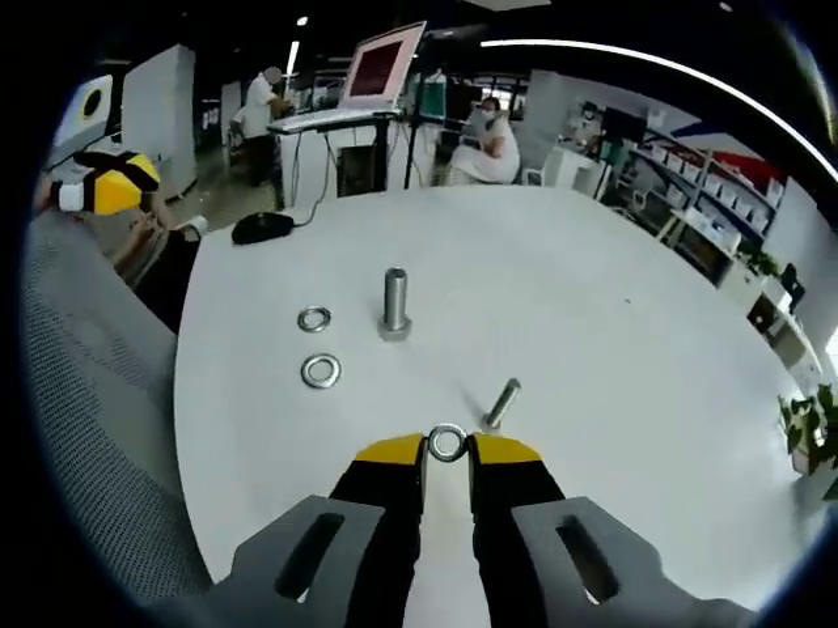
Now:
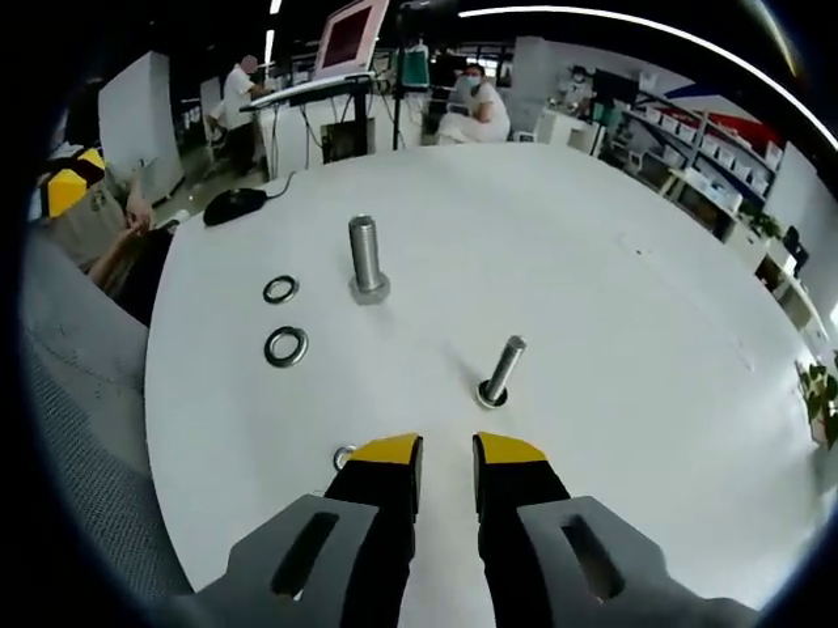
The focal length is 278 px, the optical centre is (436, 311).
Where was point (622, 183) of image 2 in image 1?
[623, 230]
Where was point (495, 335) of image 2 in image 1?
[500, 374]
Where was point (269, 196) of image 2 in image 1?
[296, 224]
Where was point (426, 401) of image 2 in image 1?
[441, 425]
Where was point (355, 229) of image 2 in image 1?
[390, 279]
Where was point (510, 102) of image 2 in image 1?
[521, 136]
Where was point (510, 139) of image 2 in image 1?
[518, 175]
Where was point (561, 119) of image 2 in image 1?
[568, 157]
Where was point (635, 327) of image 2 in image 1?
[620, 371]
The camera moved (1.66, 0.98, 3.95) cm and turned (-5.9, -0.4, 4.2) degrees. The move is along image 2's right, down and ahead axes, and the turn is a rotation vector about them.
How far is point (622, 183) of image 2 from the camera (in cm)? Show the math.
Same point in image 1: (623, 230)
Lens distortion: too large to triangulate
Depth ≈ 57.7 cm
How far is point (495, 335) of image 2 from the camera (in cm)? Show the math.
Same point in image 1: (500, 374)
Lens distortion: small
Without the rotation = (500, 374) rotated by (5.9, 0.4, -4.2) degrees = (504, 340)
Parallax in x = 504 − 495 = 9 px, too small to triangulate
Depth ≈ 20.2 cm
